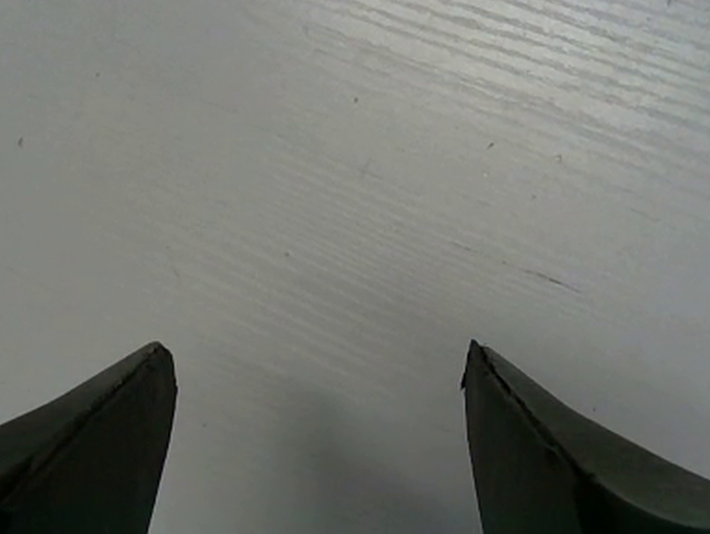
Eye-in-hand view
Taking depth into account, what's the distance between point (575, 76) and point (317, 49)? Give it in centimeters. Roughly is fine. They're about 7 centimeters apart.
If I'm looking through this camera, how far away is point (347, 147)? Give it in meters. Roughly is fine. Around 0.21 meters.
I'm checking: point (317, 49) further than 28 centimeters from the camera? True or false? False
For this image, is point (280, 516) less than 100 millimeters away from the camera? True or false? False
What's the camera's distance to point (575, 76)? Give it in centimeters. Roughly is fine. Estimated at 20 centimeters.
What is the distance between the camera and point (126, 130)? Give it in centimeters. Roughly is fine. I'd say 23 centimeters.
